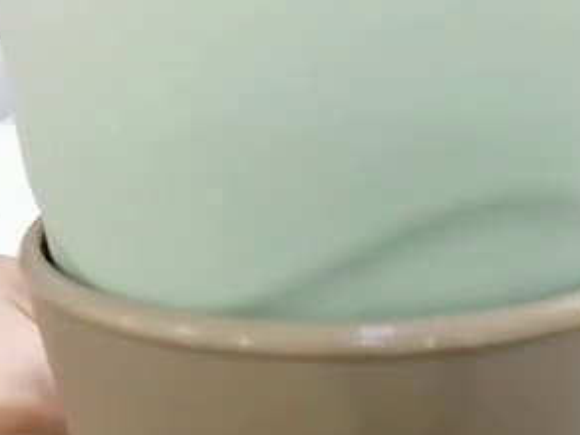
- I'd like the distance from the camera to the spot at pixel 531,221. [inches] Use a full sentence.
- The estimated depth of the spot at pixel 531,221 from the camera is 2.4 inches.
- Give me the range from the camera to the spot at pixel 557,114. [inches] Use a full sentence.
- The estimated depth of the spot at pixel 557,114 from the camera is 2.3 inches.
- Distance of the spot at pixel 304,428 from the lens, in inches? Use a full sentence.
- By my estimate, the spot at pixel 304,428 is 2.4 inches from the camera.
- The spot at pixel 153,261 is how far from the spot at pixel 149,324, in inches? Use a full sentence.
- The distance from the spot at pixel 149,324 to the spot at pixel 153,261 is 0.2 inches.
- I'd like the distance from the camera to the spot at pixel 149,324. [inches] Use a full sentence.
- Seen from the camera, the spot at pixel 149,324 lies at a depth of 2.4 inches.
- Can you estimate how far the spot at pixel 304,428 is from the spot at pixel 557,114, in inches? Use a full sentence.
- Going straight from the spot at pixel 557,114 to the spot at pixel 304,428 covers 1.4 inches.
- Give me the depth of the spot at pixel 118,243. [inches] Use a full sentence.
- Relative to the camera, the spot at pixel 118,243 sits at a depth of 2.6 inches.
